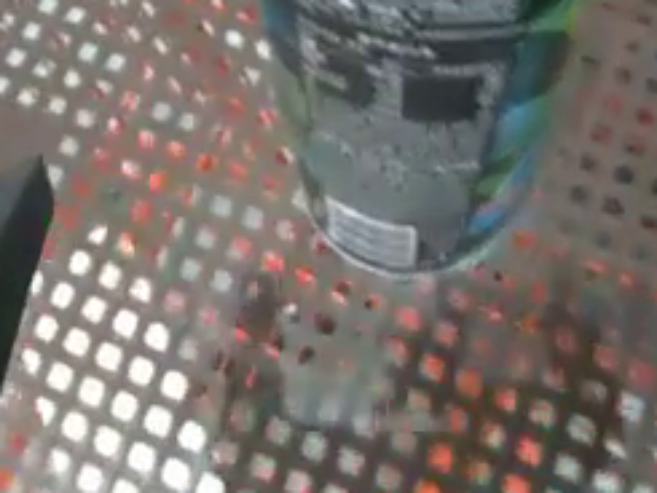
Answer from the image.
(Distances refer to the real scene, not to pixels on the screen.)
Distance (the spot at pixel x=210, y=336, the spot at pixel x=73, y=95) = 9.7 centimetres.
the spot at pixel x=323, y=416 camera depth = 27.1 centimetres.
closer one (the spot at pixel x=513, y=1, the spot at pixel x=210, y=336) = The spot at pixel x=513, y=1.
the spot at pixel x=73, y=95 depth value = 30.1 centimetres.
the spot at pixel x=462, y=210-the spot at pixel x=384, y=416 closer to camera = The spot at pixel x=462, y=210.
3D dist the spot at pixel x=513, y=1 to the spot at pixel x=323, y=416 = 15.6 centimetres.
